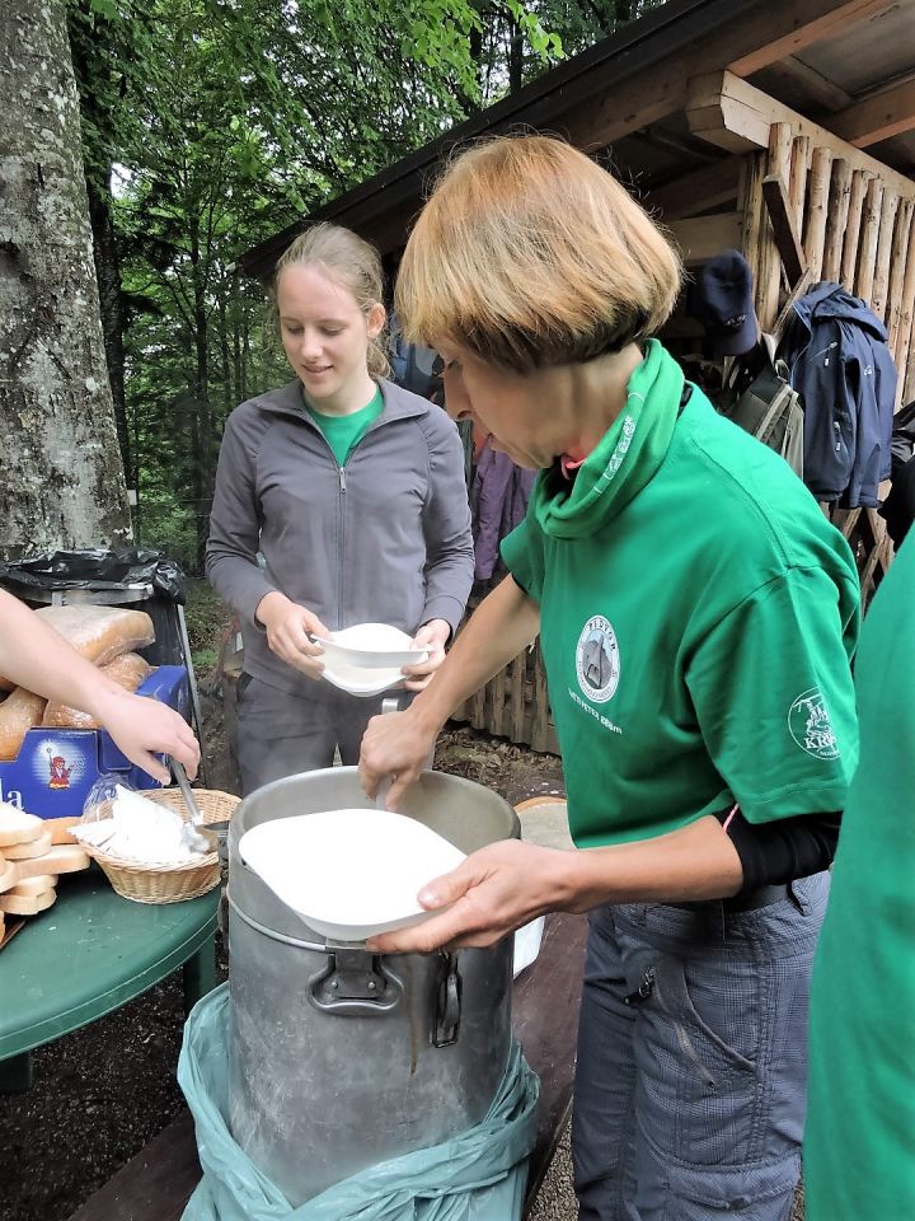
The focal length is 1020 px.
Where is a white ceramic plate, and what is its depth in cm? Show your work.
Location: (348, 868)
Opposite edges: (242, 857), (455, 868)
Size in the image = √((455 − 242)² + (868 − 857)²) = 213 px
Physical size ≈ 22.8 cm
Depth = focal length × physical size / size in the image = 1020 × 22.8 / 213 = 109.2 cm
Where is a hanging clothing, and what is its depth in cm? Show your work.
Location: (843, 394)
Opposite edges: (827, 280), (855, 506)
Size in the image = √((855 − 827)² + (506 − 280)²) = 228 px
Physical size ≈ 65.3 cm
Depth = focal length × physical size / size in the image = 1020 × 65.3 / 228 = 292.1 cm
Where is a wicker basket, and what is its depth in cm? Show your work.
Location: (165, 874)
Opposite edges: (120, 894), (238, 798)
Size in the image = √((238 − 120)² + (894 − 798)²) = 152 px
Physical size ≈ 20.8 cm
Depth = focal length × physical size / size in the image = 1020 × 20.8 / 152 = 139.6 cm
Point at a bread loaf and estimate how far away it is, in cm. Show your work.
Location: (112, 670)
Opposite edges: (42, 724), (145, 660)
Size in the image = √((145 − 42)² + (724 − 660)²) = 121 px
Physical size ≈ 22.2 cm
Depth = focal length × physical size / size in the image = 1020 × 22.2 / 121 = 187.1 cm
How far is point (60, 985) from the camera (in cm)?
123.9
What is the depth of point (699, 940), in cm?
109.3
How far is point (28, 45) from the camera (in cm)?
262.8
